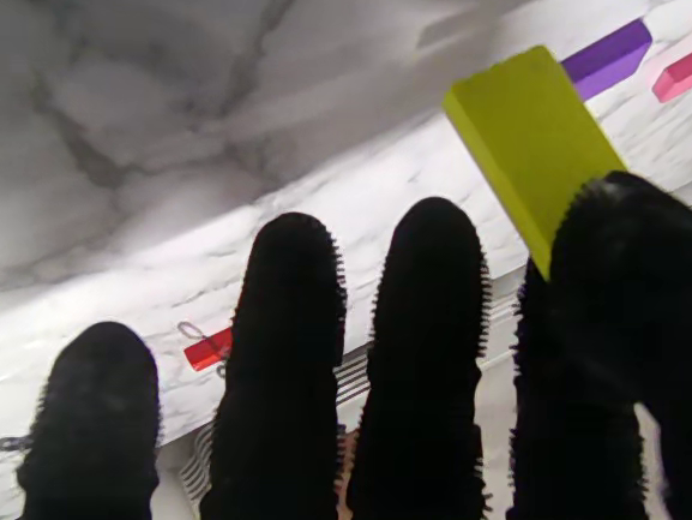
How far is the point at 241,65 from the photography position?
0.094 meters

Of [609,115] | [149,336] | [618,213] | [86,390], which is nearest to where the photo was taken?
[618,213]

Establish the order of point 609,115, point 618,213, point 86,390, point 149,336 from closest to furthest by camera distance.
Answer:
point 618,213 < point 86,390 < point 149,336 < point 609,115

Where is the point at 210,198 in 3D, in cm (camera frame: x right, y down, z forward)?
(-2.6, -1.2, 13.2)

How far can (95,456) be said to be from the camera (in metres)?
0.107

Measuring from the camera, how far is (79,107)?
0.085m

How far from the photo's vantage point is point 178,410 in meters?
0.400

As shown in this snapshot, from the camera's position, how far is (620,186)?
0.269 feet

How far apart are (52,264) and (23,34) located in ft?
0.210

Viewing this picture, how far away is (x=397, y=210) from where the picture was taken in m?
0.213

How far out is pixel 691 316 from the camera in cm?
6.5

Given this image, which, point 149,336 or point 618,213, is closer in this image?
point 618,213

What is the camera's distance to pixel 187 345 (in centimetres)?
24.2

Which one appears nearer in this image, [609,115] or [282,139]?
[282,139]

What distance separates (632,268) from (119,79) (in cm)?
6.6

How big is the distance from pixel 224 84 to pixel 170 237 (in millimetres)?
52

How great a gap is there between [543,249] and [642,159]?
12.01 inches

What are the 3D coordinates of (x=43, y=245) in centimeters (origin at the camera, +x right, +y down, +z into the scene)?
(-5.1, -0.2, 11.7)

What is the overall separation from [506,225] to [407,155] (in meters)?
0.203

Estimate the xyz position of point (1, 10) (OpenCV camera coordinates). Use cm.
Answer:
(-3.3, -2.4, 6.6)

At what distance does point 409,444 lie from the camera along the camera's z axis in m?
0.110

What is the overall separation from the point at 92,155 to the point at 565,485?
0.309 feet
